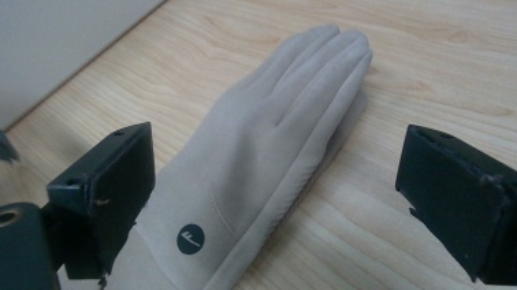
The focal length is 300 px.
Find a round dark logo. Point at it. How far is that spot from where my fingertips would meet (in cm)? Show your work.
Where the fingertips would meet: pixel (269, 143), depth ≈ 11.2 cm
Round dark logo: pixel (190, 235), depth ≈ 16.2 cm
Forward = object depth − fingertip depth = 16.2 − 11.2 = 5.0 cm
Right of the fingertips ≈ -3.9 cm
Down from the fingertips ≈ 5.4 cm
Total distance = √(forward² + right² + down²) = √(5.0² + (-3.9)² + 5.4²) = 8.3 cm
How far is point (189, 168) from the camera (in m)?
0.186
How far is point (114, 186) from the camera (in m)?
0.071
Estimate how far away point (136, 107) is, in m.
0.264
